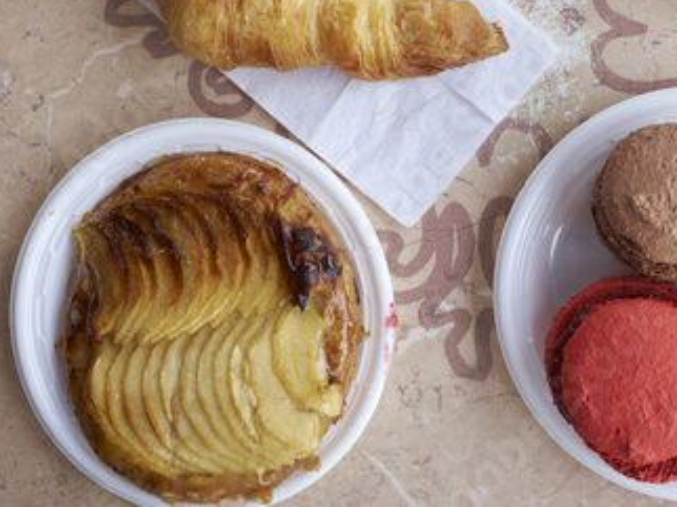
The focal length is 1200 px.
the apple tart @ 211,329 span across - 101 millimeters
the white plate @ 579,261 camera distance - 423 millimeters
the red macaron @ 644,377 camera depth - 384 millimeters
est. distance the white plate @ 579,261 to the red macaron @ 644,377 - 54 millimeters
